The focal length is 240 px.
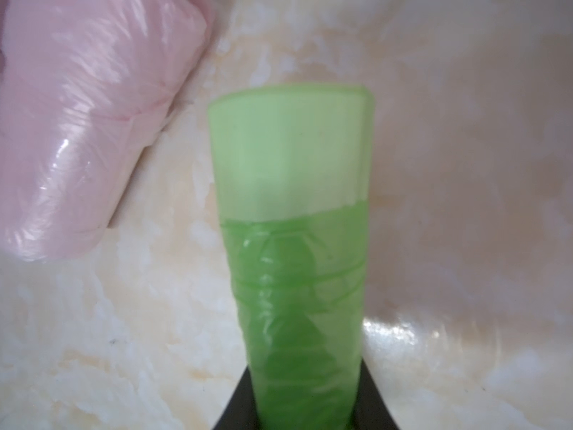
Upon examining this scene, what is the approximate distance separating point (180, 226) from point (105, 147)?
0.163 ft

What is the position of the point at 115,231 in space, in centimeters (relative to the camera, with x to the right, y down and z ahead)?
(-10.6, 1.0, 15.6)

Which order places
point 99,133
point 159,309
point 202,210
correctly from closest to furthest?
point 99,133 < point 202,210 < point 159,309

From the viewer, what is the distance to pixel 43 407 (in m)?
0.22

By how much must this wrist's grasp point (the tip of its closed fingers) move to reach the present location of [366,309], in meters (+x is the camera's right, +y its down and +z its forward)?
(0.033, -0.009, 0.018)

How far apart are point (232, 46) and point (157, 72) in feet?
0.12

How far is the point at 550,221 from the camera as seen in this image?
8.5cm

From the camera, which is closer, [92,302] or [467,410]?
[467,410]

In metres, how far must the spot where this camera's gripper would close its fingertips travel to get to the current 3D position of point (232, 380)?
0.08

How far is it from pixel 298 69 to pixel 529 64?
8.4 cm

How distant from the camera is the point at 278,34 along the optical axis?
10.5 centimetres

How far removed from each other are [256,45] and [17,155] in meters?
0.11

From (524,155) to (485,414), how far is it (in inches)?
4.18

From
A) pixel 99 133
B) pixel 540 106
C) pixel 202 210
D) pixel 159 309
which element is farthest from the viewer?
pixel 159 309

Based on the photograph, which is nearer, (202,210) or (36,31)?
(36,31)

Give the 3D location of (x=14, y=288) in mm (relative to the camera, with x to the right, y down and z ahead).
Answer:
(-213, 54, 200)

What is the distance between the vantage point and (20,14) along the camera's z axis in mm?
86

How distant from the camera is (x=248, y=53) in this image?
0.11m

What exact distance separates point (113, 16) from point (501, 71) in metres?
0.14

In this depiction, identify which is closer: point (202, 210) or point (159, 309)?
point (202, 210)

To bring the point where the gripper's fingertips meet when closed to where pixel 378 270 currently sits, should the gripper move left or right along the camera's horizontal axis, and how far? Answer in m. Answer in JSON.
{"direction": "right", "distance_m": 0.037}

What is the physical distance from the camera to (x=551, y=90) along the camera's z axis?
0.08m

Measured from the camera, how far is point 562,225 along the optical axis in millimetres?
84

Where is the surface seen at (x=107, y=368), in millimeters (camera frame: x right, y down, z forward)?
(-130, 104, 181)

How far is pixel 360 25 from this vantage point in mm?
95

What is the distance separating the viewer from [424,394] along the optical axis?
110 mm

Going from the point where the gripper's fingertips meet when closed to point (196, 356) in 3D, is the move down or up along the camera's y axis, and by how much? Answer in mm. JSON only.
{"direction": "down", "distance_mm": 31}
